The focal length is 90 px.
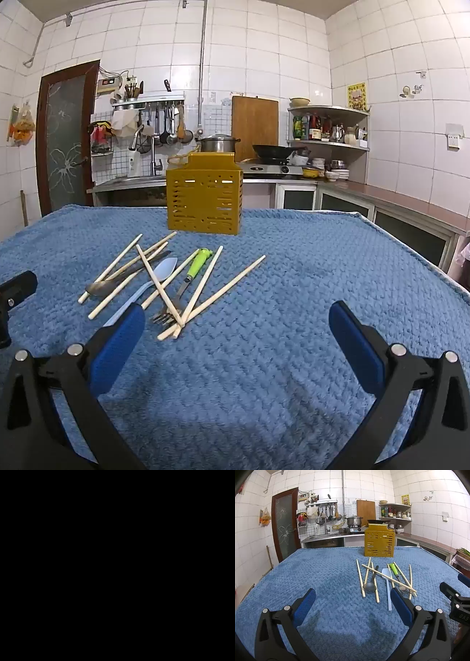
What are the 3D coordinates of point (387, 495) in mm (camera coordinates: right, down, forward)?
(849, -1675, 1630)

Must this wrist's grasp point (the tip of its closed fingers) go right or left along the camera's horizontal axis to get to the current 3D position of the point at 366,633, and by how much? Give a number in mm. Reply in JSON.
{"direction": "right", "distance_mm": 26}

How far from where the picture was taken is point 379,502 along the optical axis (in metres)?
1.652

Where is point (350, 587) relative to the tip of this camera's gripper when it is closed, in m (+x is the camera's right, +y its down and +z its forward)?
(-0.004, 0.031, 0.122)

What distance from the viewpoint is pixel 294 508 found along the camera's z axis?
1.241 metres

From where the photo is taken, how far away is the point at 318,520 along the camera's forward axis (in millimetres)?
1242

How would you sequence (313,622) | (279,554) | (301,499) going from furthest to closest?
(279,554), (301,499), (313,622)

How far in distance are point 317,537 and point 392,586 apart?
1.344m

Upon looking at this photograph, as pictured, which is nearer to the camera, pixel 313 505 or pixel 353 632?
pixel 353 632

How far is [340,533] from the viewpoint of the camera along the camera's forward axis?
140.4 cm

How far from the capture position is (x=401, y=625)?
12.9 centimetres

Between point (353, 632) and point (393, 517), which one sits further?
point (393, 517)

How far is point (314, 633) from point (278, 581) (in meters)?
0.274

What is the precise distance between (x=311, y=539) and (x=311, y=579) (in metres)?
1.061

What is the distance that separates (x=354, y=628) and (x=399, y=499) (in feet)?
8.164

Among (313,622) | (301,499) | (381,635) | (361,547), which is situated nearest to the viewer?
(381,635)

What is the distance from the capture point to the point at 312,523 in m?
1.489

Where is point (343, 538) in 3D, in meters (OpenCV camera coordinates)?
(-0.131, -0.357, 1.243)

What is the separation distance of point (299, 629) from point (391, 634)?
0.179m

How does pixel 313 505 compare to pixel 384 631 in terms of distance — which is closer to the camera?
pixel 384 631

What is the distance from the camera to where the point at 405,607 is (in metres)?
0.066

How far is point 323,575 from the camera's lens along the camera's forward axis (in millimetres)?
305

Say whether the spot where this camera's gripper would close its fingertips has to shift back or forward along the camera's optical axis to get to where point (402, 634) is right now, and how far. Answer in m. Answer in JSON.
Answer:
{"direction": "back", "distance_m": 0.019}

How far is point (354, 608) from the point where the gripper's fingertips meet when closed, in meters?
0.087

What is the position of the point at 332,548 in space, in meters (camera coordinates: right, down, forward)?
(-0.138, -0.103, 0.605)

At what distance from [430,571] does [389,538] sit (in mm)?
251

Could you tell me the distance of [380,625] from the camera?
14.1 centimetres
